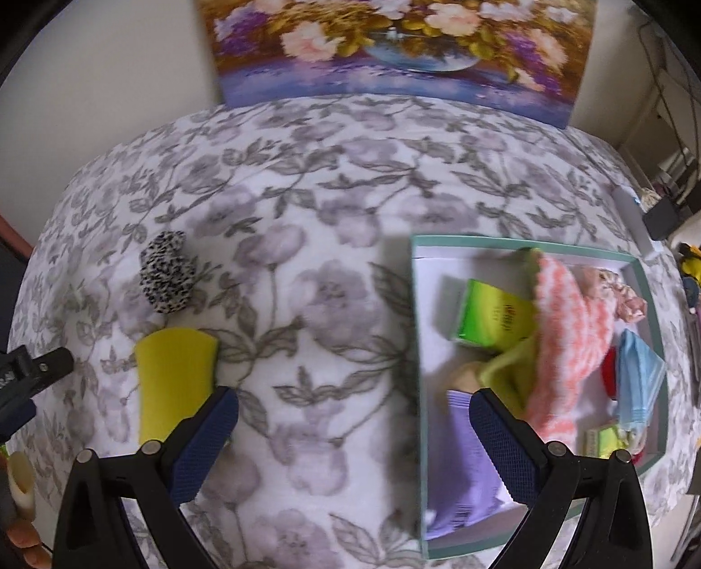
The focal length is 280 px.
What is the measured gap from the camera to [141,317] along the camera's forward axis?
212 millimetres

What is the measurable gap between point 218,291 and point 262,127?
0.24 meters

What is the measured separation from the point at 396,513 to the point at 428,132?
1.262ft

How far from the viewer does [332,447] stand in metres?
0.17

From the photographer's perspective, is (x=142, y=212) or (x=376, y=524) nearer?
(x=376, y=524)

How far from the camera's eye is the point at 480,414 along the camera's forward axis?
0.09 meters

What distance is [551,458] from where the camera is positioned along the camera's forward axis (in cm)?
5.2

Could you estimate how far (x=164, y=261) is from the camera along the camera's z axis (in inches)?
7.65

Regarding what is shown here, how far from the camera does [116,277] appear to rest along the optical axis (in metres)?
0.23

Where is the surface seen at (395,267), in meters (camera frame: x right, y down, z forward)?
(0.036, -0.014, 0.220)

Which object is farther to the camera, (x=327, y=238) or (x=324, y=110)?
(x=324, y=110)

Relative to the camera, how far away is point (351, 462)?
0.16 metres

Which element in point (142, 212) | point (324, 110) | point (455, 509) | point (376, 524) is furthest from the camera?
point (324, 110)

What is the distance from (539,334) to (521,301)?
0.124 feet

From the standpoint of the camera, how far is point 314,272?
0.22 meters

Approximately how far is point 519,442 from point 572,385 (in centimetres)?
9.3

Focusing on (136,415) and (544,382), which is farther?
(136,415)

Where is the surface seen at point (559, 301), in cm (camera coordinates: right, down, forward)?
(13.6, 0.8, 14.4)

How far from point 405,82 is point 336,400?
420 mm

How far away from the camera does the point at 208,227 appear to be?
0.821 ft

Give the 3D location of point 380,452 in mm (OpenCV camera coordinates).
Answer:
(20, 113, 162)

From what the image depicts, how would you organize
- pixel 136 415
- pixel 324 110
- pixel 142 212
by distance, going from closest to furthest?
pixel 136 415 → pixel 142 212 → pixel 324 110

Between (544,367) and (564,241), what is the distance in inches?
6.98
